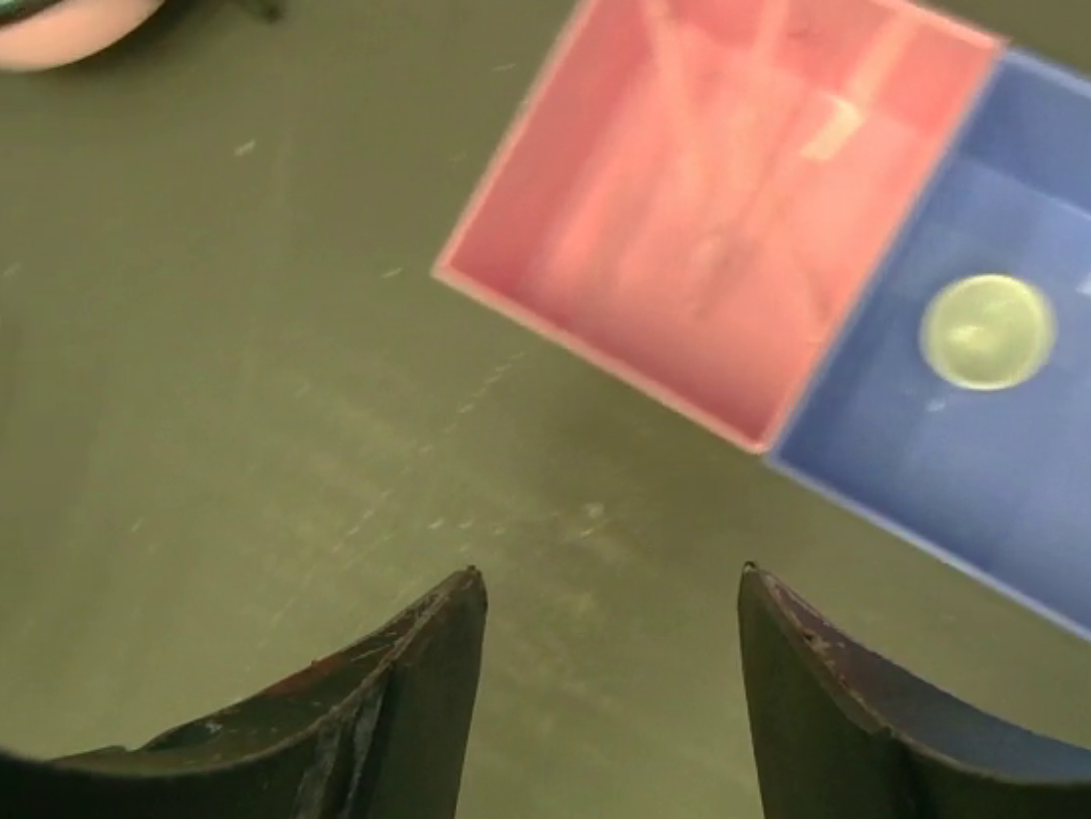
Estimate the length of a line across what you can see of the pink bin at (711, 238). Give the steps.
Actual size ~ 16.2 cm
Edges: (547, 65), (881, 250)
Size in pixels = sqrt((881 - 547)**2 + (250 - 65)**2) = 382 px
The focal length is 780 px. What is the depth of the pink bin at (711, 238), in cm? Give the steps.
Depth = focal length * actual size / size in pixels = 780 * 16.2 / 382 = 33.1 cm
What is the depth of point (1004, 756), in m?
0.066
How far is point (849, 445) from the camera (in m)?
0.345
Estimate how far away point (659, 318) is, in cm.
36.3
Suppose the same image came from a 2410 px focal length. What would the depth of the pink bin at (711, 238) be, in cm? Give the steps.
Depth = focal length * actual size / size in pixels = 2410 * 16.2 / 382 = 102.2 cm
